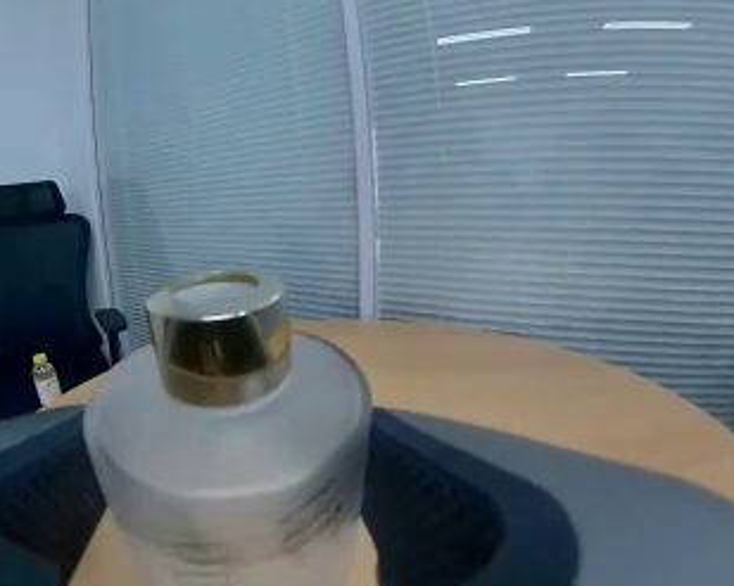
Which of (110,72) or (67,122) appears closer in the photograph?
(110,72)

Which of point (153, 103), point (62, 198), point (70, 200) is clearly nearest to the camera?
point (153, 103)

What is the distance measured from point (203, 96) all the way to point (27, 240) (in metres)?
0.901

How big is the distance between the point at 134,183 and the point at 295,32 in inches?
30.50

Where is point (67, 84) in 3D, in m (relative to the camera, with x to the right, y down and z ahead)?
(-1.196, -0.873, 0.967)

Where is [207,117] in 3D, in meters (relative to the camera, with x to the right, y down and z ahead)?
(-0.431, -0.505, 0.871)

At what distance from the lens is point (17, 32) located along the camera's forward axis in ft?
2.412

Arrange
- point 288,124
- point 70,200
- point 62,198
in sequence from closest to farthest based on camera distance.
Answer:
1. point 288,124
2. point 62,198
3. point 70,200

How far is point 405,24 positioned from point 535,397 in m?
0.747

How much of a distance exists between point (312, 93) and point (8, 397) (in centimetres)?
131.9

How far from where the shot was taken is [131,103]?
929mm

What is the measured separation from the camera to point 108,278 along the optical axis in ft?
3.978

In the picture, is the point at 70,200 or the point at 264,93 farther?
the point at 70,200

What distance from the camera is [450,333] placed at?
806 millimetres

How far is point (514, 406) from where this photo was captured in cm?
54.7

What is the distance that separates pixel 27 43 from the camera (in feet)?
2.584

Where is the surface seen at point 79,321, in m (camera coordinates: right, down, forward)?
(-1.088, 0.156, 1.100)

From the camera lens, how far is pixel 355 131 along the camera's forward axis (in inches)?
30.52

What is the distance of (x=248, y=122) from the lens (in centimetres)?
84.3

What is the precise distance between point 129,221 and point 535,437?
1.314 metres

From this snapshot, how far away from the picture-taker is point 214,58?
80.3 centimetres

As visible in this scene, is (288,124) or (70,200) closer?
(288,124)

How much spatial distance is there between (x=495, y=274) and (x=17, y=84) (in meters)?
1.800
